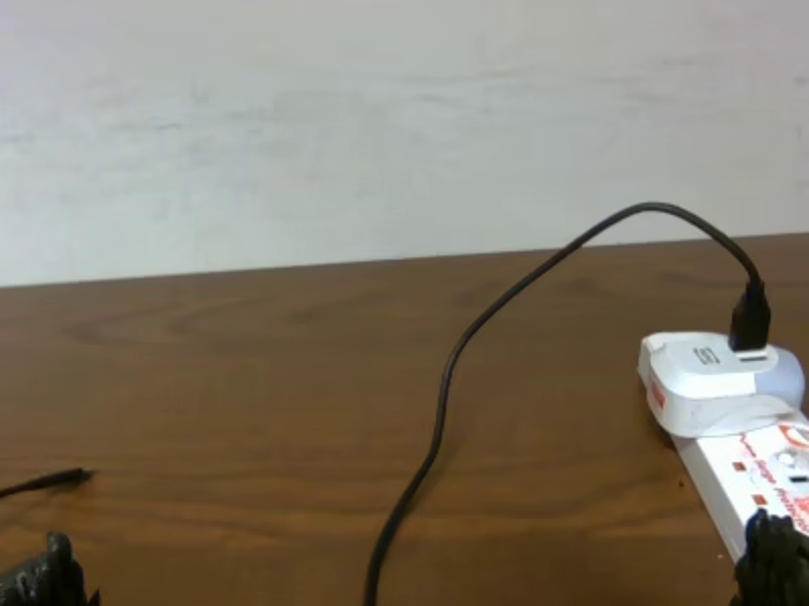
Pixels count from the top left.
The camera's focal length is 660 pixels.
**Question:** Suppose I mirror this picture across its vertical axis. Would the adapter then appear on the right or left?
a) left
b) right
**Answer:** a) left

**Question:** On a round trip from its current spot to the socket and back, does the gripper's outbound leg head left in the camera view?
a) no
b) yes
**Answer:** a) no

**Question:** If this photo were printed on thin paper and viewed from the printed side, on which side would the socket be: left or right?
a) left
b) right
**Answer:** b) right

